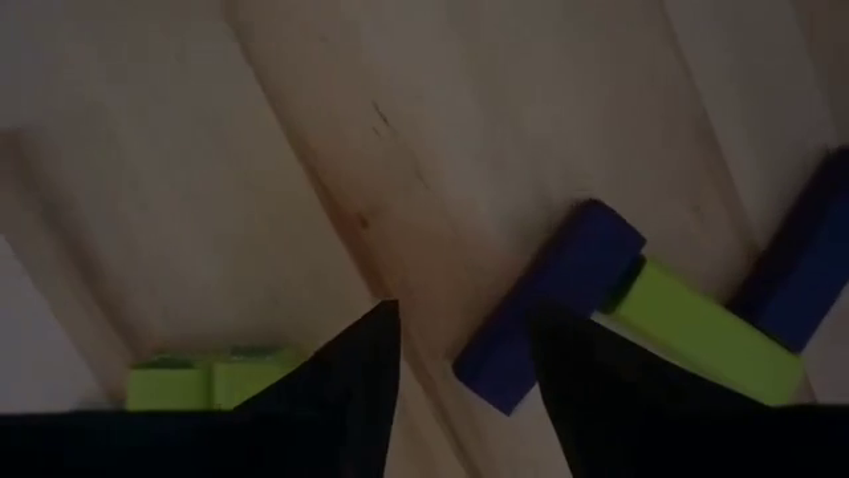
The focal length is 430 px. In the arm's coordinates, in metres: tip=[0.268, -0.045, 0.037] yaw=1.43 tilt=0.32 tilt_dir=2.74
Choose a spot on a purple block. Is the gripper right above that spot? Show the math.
Purple block: at (559, 271)
Where the gripper would land: (446, 293)
Gap right in the picture ~ 0.034 m
Gap up in the picture ~ 0.009 m
Picture right, in the arm's axes = (cos(yaw), sin(yaw)) = (cos(1.43), sin(1.43)) = (0.140, 0.990)
Picture up, in the arm's axes = (-sin(yaw), cos(yaw)) = (-0.990, 0.140)
Move = gap right * picture right + gap up * picture up = 0.034 * (0.140, 0.990) + 0.009 * (-0.990, 0.140) = (-0.004, 0.035) m
Goal = tip + move = (0.268, -0.045) + (-0.004, 0.035) = (0.264, -0.010) m
Distance to move = sqrt((-0.004)**2 + 0.035**2) = 0.035 m
Lined up (within 0.02 m)? 0.035 >= 0.02, so no
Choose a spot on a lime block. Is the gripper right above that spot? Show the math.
Lime block: at (702, 331)
Where the gripper would land: (446, 293)
Gap right in the picture ~ 0.088 m
Gap up in the picture ~ -0.014 m
Picture right, in the arm's axes = (cos(yaw), sin(yaw)) = (cos(1.43), sin(1.43)) = (0.140, 0.990)
Picture up, in the arm's axes = (-sin(yaw), cos(yaw)) = (-0.990, 0.140)
Move = gap right * picture right + gap up * picture up = 0.088 * (0.140, 0.990) + (-0.014) * (-0.990, 0.140) = (0.026, 0.085) m
Goal = tip + move = (0.268, -0.045) + (0.026, 0.085) = (0.294, 0.040) m
Distance to move = sqrt(0.026**2 + 0.085**2) = 0.089 m
Lined up (within 0.02 m)? 0.089 >= 0.02, so no
